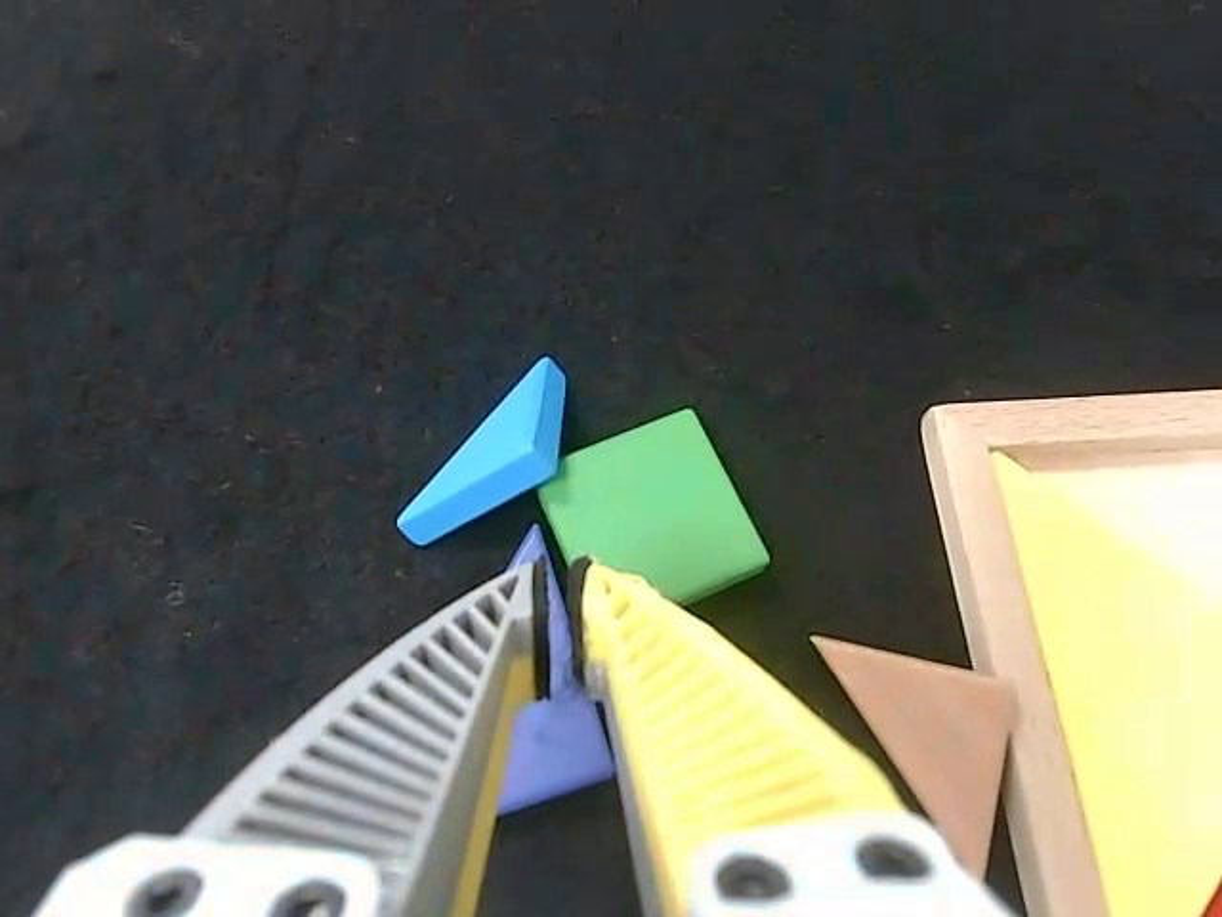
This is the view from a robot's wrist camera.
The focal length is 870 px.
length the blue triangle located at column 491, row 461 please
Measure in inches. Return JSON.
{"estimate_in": 1.5}
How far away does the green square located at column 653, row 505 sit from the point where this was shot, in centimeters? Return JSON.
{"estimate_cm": 16.7}
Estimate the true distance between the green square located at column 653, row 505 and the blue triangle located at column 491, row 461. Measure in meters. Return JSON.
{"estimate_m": 0.032}
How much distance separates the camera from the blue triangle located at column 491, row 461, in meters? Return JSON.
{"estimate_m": 0.164}
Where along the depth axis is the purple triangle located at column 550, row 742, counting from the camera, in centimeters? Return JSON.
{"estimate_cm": 14.9}
